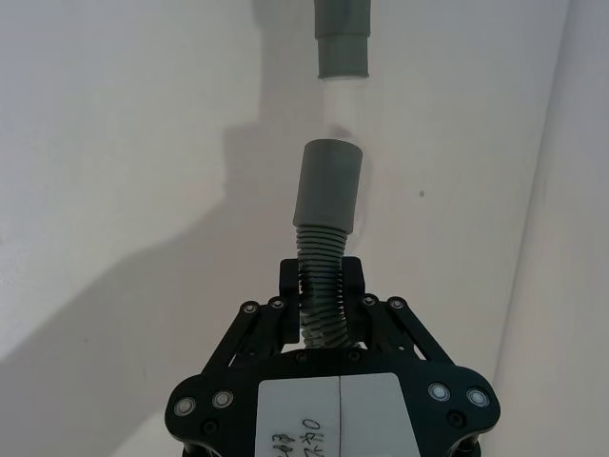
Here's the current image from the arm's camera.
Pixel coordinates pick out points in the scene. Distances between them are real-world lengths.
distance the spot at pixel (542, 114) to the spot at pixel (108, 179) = 33.5 centimeters.
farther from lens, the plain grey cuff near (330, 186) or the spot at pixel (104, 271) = The spot at pixel (104, 271).
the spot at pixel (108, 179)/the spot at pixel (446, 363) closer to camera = The spot at pixel (446, 363).
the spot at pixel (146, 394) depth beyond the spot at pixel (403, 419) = 14.1 centimeters.
